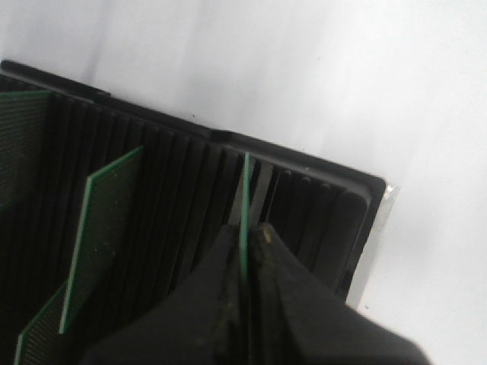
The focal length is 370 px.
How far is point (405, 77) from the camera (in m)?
0.194
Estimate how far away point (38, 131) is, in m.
0.206
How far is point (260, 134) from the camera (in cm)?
21.8
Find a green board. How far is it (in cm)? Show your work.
Pixel: (23, 108)
Opposite edges: (25, 91), (25, 196)
Span in pixels = 196 - 91 = 105 px
True span ≈ 5.8 cm
Depth = focal length * true span / span in pixels = 370 * 5.8 / 105 = 20.4 cm
